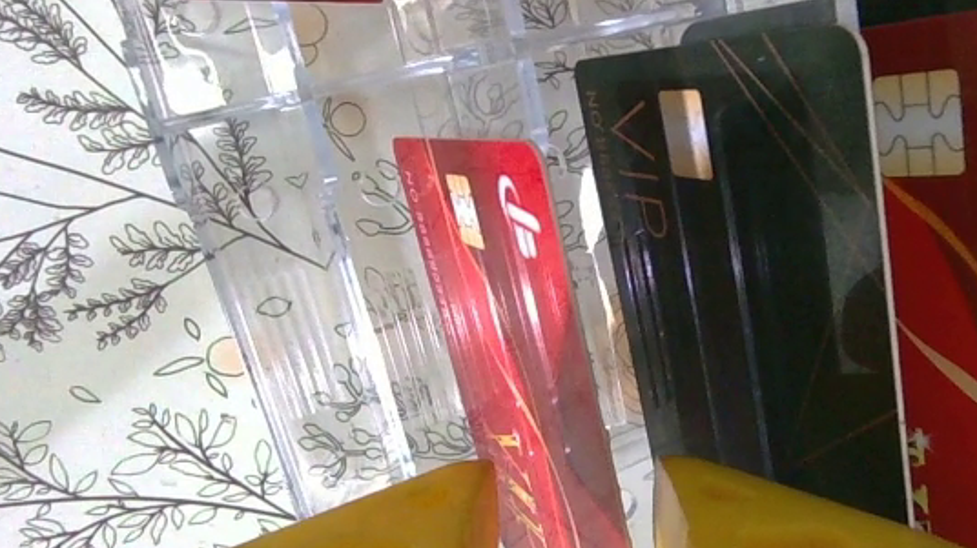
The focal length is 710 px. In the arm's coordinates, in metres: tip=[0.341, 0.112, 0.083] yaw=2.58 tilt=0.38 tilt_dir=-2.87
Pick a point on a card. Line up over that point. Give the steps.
Card: at (731, 144)
Spot straight below the gripper: (490, 333)
Offset right in the picture ≈ 0.016 m
Offset up in the picture ≈ 0.046 m
Picture right, in the arm's axes = (cos(yaw), sin(yaw)) = (cos(2.58), sin(2.58)) = (-0.846, 0.533)
Picture up, in the arm's axes = (-sin(yaw), cos(yaw)) = (-0.533, -0.846)
Move = offset right * picture right + offset up * picture up = 0.016 * (-0.846, 0.533) + 0.046 * (-0.533, -0.846) = (-0.038, -0.030) m
New position = tip + move = (0.341, 0.112) + (-0.038, -0.030) = (0.303, 0.082) m
Length of the move = sqrt((-0.038)^2 + (-0.030)^2) = 0.048 m
Lined up already (within 0.02 m)? 0.048 >= 0.02, so no
